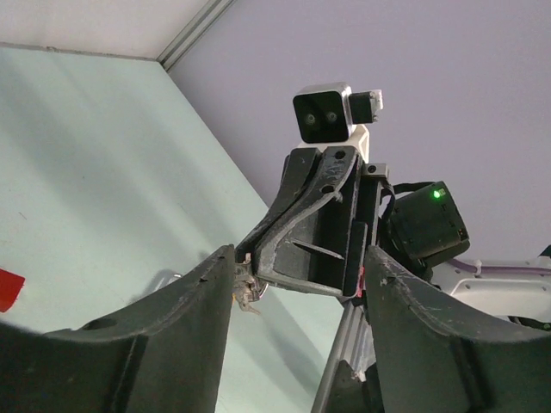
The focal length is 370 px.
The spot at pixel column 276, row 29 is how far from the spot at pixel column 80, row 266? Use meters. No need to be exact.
approximately 0.61 meters
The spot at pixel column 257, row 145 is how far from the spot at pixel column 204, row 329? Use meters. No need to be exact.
approximately 0.80 meters
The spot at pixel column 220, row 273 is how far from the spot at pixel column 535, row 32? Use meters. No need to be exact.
approximately 0.79 meters
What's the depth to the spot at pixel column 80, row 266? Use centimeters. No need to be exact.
approximately 44 centimeters
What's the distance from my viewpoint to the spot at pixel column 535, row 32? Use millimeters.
approximately 632 millimeters
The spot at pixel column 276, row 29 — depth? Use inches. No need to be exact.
approximately 31 inches
